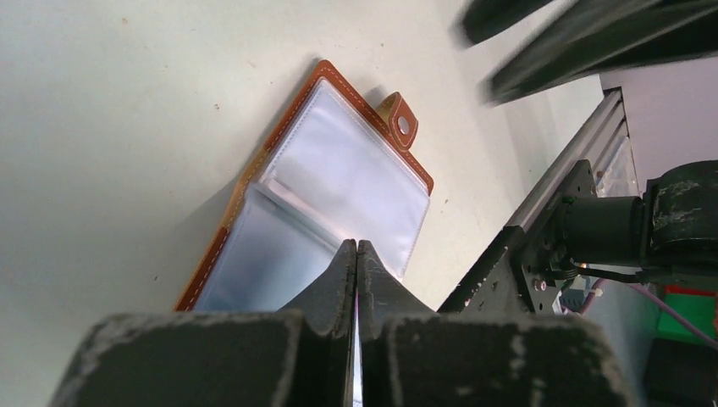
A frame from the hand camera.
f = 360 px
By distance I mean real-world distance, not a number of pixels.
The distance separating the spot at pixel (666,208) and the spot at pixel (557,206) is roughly 3.2 inches.
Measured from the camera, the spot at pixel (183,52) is 5.5 inches away.
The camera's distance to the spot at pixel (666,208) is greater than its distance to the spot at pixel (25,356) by 6.5 inches.
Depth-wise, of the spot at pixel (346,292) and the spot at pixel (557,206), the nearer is the spot at pixel (346,292).
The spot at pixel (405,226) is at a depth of 8.1 inches.
